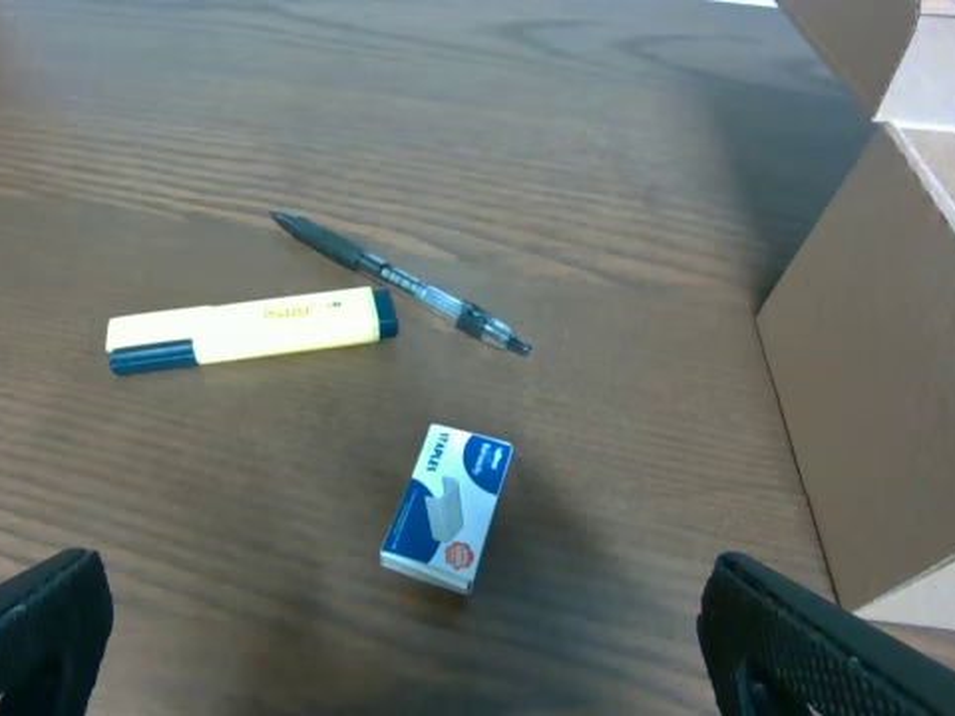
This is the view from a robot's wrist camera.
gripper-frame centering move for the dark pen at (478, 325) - Right by 3 centimetres, then down by 4 centimetres.
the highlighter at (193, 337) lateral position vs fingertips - Left by 8 centimetres.
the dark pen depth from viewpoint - 28 centimetres.
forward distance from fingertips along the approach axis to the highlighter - 16 centimetres.
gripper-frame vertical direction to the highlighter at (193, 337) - Down.
